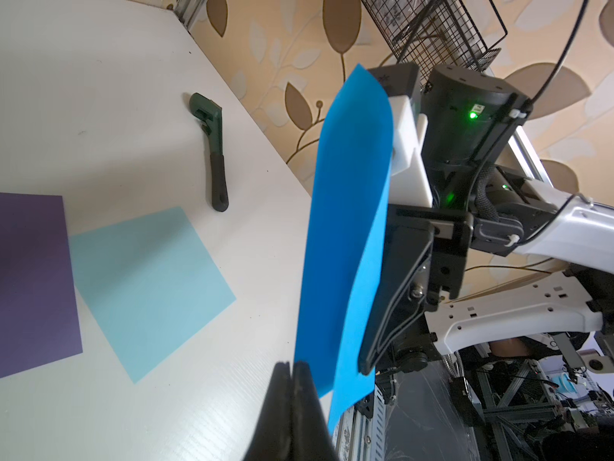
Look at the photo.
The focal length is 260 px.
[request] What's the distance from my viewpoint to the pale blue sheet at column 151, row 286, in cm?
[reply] It's roughly 27.4cm from the lens.
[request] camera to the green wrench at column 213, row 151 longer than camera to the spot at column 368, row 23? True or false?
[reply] False.
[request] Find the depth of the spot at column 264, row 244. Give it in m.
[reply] Looks like 0.445m.
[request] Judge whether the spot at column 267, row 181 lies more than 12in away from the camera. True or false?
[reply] True.
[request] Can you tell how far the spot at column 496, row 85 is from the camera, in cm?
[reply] 21.2cm or so.
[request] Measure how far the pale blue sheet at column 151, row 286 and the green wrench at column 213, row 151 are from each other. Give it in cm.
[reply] Approximately 24.4cm.
